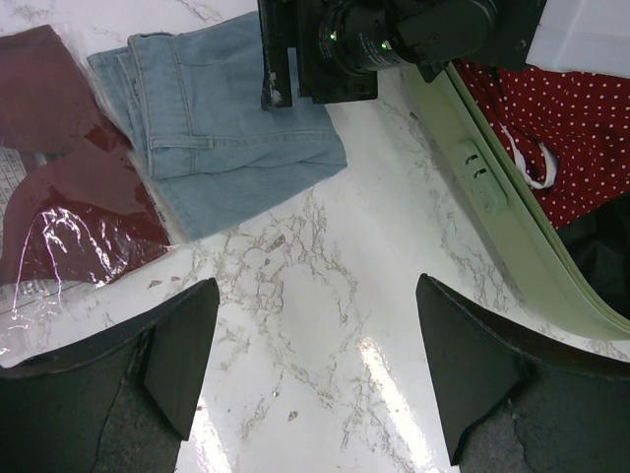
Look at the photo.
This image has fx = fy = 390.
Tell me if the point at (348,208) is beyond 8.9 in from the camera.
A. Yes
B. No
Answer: A
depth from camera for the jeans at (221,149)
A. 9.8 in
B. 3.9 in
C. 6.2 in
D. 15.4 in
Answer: D
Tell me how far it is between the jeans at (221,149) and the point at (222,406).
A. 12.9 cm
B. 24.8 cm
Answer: B
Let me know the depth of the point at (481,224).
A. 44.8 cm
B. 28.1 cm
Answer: A
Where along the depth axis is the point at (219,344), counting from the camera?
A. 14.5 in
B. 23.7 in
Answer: A
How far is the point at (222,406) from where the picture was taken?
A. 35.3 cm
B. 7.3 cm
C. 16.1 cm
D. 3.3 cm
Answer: A
